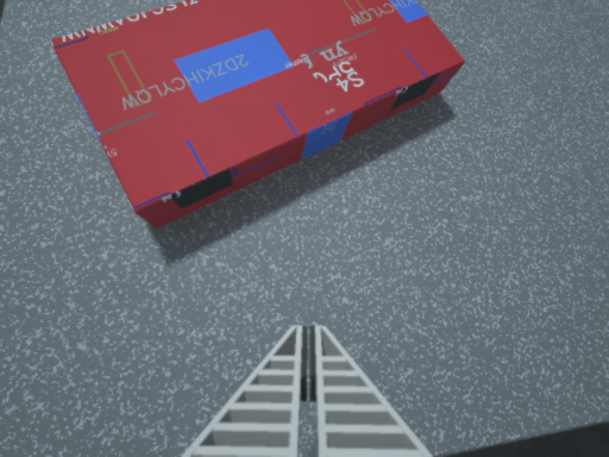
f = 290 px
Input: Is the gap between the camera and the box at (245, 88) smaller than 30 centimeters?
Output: yep
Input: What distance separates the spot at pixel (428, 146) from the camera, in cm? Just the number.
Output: 19.2
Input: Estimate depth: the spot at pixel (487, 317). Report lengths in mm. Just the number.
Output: 166
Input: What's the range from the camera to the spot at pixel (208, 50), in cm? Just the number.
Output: 15.7
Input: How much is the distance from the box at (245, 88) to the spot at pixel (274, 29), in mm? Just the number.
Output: 45
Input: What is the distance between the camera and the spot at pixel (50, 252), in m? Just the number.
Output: 0.146
